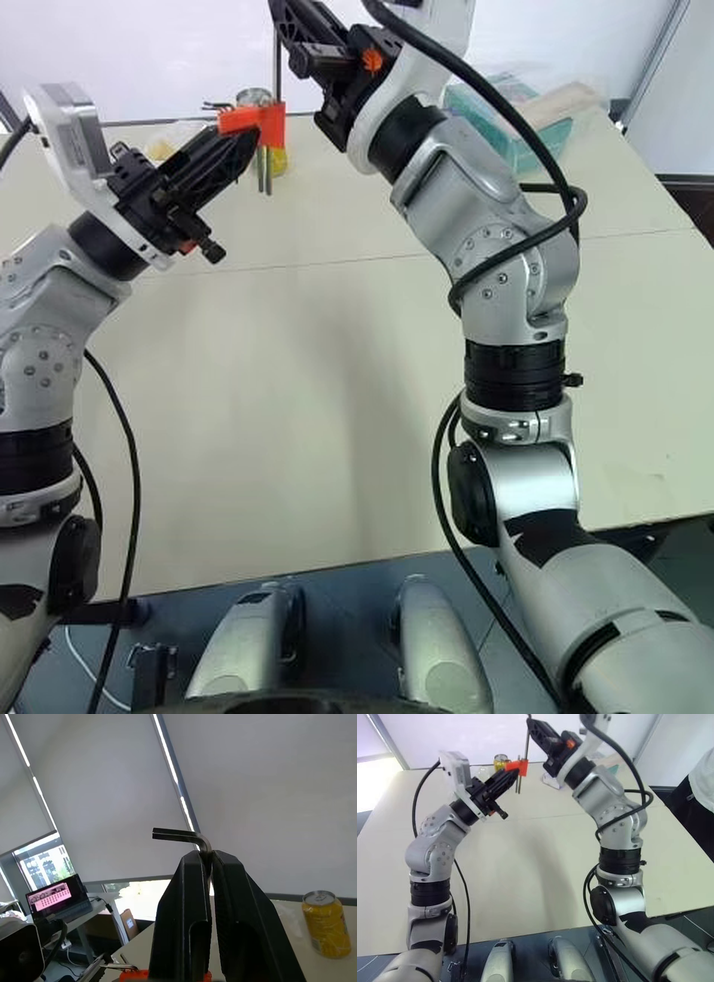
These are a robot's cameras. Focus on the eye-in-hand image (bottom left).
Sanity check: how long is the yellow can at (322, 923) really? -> I'd put the yellow can at (322, 923) at 11.2 cm.
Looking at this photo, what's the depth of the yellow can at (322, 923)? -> 36.5 cm, roughly.
